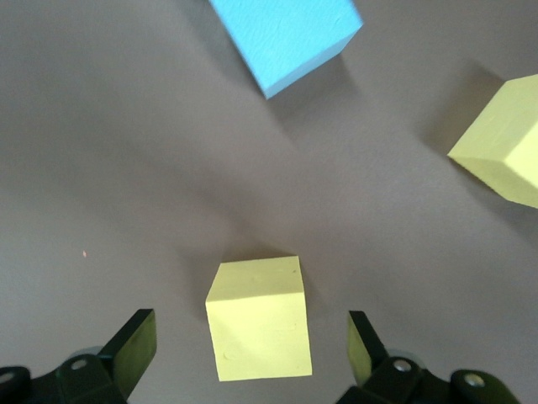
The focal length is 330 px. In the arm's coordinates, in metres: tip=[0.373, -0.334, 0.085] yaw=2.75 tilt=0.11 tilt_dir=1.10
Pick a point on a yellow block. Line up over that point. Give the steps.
Yellow block: at (255, 302)
Going straight down, the gripper lands at: (256, 286)
Gap right in the image ~ 0.000 m
Gap up in the image ~ -0.005 m
Image right, in the arm's axes = (cos(yaw), sin(yaw)) = (cos(2.75), sin(2.75)) = (-0.924, 0.382)
Image up, in the arm's axes = (-sin(yaw), cos(yaw)) = (-0.382, -0.924)
Move = gap right * image right + gap up * image up = 0.000 * (-0.924, 0.382) + (-0.005) * (-0.382, -0.924) = (0.002, 0.005) m
Goal = tip + move = (0.373, -0.334) + (0.002, 0.005) = (0.375, -0.329) m
Length of the move = sqrt(0.002**2 + 0.005**2) = 0.005 m
Already lined up (within 0.02 m)? 0.005 < 0.02, so yes
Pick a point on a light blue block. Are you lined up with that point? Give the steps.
Light blue block: at (282, 38)
Going straight down, the gripper lands at: (256, 286)
Gap right in the image ~ 0.019 m
Gap up in the image ~ 0.144 m
Image right, in the arm's axes = (cos(yaw), sin(yaw)) = (cos(2.75), sin(2.75)) = (-0.924, 0.382)
Image up, in the arm's axes = (-sin(yaw), cos(yaw)) = (-0.382, -0.924)
Move = gap right * image right + gap up * image up = 0.019 * (-0.924, 0.382) + 0.144 * (-0.382, -0.924) = (-0.073, -0.126) m
Goal = tip + move = (0.373, -0.334) + (-0.073, -0.126) = (0.300, -0.460) m
Length of the move = sqrt((-0.073)**2 + (-0.126)**2) = 0.146 m
Lined up (within 0.02 m)? 0.146 >= 0.02, so no
